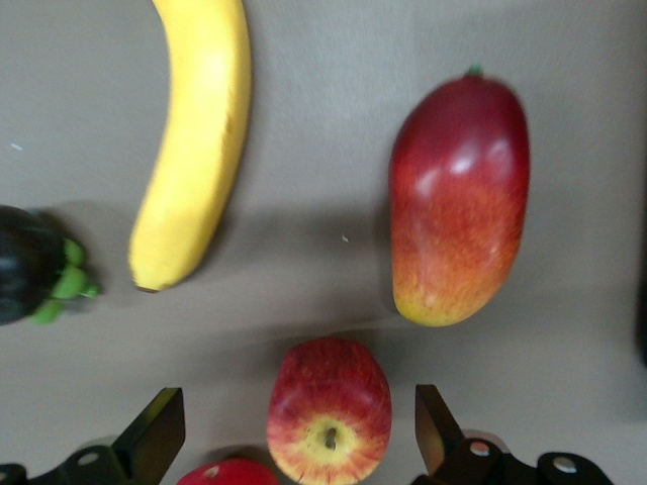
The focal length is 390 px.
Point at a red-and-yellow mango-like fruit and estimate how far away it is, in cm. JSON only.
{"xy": [460, 202], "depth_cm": 16.2}
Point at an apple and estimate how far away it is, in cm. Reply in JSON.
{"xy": [329, 424], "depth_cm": 18.7}
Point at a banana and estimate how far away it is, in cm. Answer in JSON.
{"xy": [197, 141], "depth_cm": 17.9}
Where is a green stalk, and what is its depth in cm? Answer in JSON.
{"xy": [71, 284], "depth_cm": 21.4}
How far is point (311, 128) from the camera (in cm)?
21.2
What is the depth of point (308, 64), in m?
0.204
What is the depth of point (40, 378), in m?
0.257
